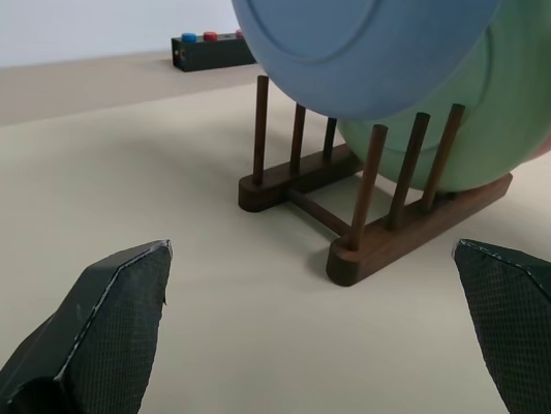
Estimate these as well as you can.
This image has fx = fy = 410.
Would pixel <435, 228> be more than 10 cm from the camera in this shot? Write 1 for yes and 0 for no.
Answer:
1
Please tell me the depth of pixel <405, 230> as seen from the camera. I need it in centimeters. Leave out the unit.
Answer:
26.9
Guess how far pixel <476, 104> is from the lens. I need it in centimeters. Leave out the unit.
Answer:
24.8
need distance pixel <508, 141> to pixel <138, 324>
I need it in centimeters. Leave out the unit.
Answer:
25.3
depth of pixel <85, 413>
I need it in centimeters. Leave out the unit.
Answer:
5.9
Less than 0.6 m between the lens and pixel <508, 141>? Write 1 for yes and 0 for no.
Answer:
1
